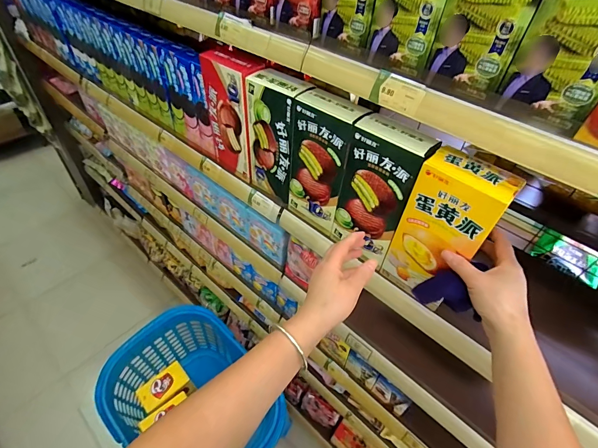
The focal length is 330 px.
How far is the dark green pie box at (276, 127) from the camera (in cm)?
63.9
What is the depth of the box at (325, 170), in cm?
57.9
